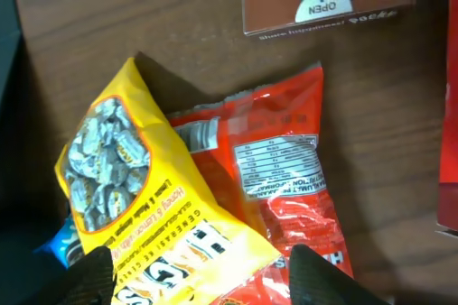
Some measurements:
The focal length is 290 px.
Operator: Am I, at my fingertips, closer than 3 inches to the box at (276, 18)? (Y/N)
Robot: N
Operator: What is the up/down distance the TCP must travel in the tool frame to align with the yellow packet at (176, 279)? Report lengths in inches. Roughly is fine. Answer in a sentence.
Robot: Seen from the wrist camera, the yellow packet sits off the gripper axis vertically, at 3 inches down.
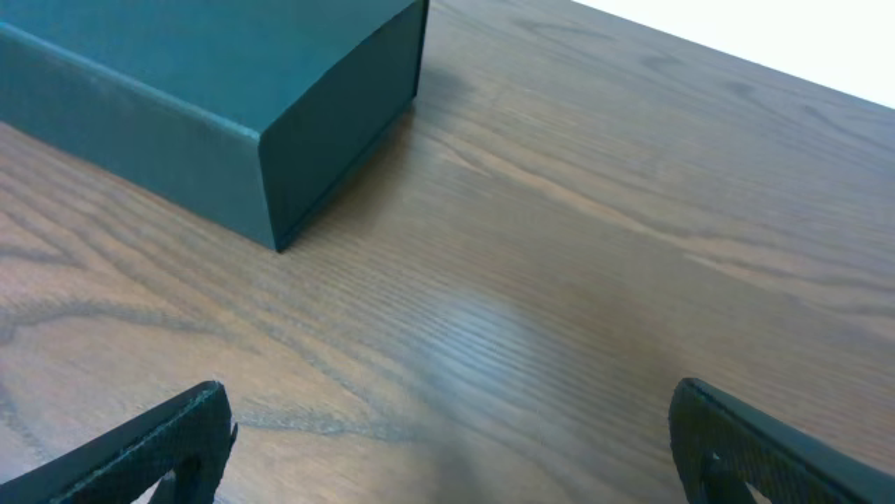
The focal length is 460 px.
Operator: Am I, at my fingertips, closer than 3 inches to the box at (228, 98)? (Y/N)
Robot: N
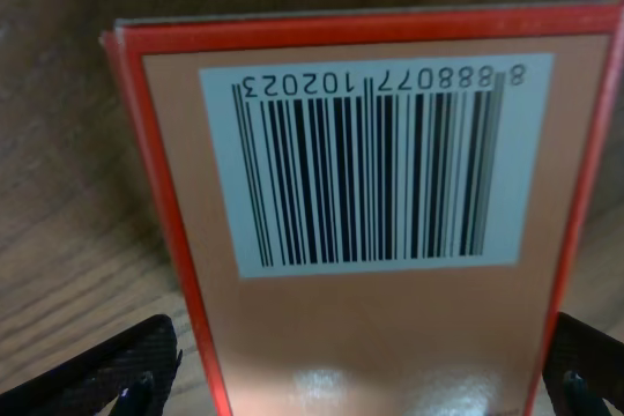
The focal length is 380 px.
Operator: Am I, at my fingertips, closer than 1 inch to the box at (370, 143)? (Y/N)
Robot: N
